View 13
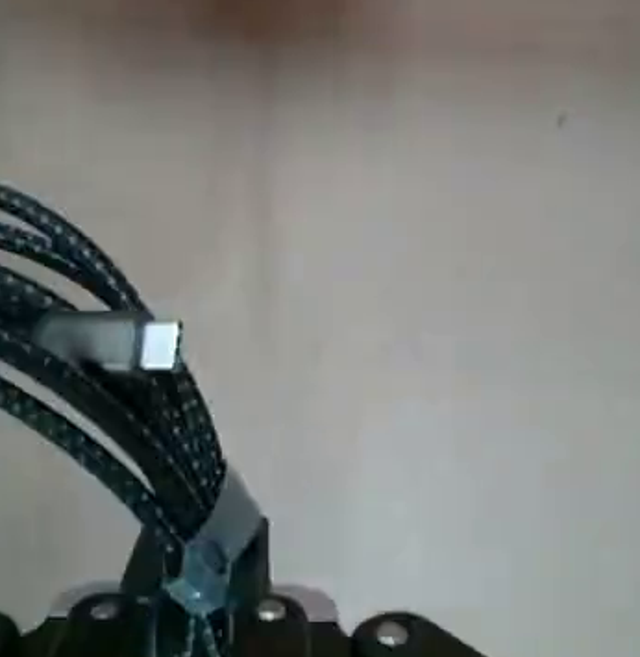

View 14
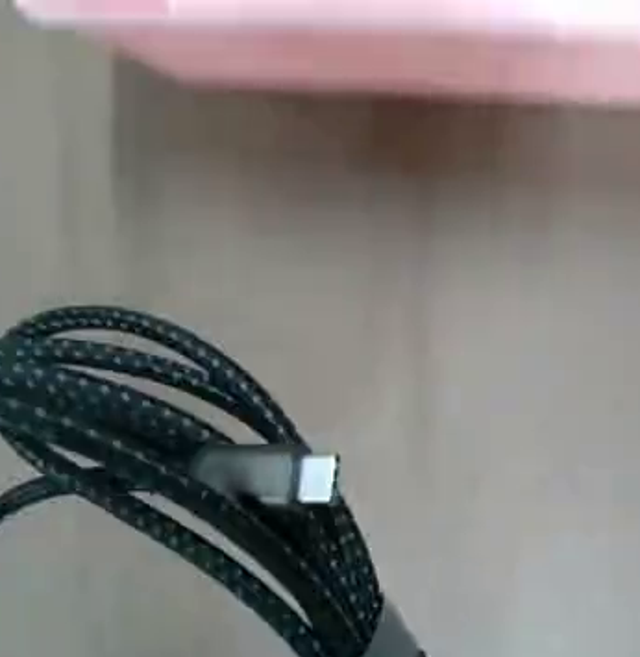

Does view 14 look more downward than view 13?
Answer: No.
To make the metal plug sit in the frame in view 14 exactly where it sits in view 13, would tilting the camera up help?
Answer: No.
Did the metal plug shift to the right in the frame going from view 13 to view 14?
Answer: Yes.
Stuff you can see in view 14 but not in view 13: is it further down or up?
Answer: Up.
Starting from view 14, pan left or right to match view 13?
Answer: Right.
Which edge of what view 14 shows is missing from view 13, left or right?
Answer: Left.
